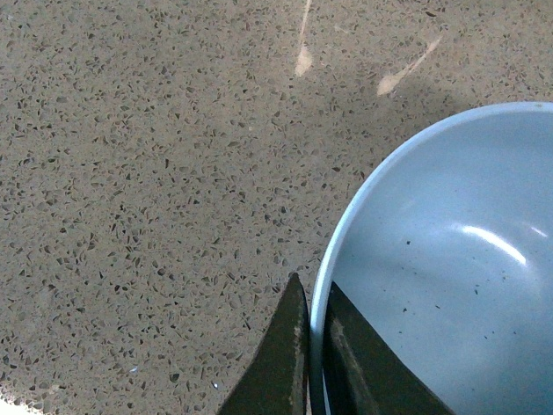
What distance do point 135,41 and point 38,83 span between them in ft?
0.146

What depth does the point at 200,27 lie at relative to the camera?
0.161m

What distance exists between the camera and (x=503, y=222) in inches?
5.11

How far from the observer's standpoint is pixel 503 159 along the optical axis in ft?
0.376

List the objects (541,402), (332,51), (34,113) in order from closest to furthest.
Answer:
1. (541,402)
2. (34,113)
3. (332,51)

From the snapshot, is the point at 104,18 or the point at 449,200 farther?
the point at 104,18

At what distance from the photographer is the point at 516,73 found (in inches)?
6.90

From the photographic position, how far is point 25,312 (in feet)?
0.408

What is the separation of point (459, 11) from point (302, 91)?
0.320 feet

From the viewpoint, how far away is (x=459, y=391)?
0.125 metres

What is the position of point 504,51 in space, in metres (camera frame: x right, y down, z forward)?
(0.115, -0.079, 0.178)

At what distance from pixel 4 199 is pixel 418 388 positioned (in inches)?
5.99

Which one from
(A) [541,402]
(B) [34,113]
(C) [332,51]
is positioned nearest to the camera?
(A) [541,402]

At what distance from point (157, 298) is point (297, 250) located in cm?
5.7

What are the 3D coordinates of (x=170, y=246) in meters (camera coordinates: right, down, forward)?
(-0.041, 0.015, 0.136)

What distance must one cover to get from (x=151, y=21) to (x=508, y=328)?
19.6 cm

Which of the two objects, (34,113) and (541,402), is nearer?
(541,402)

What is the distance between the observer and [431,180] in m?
0.117

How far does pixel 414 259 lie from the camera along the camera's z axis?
0.130 metres

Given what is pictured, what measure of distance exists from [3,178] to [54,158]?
0.066 feet

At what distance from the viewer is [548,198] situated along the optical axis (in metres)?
0.121

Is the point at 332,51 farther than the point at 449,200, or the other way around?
the point at 332,51

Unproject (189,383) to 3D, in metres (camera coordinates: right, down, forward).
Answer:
(-0.032, 0.064, 0.125)
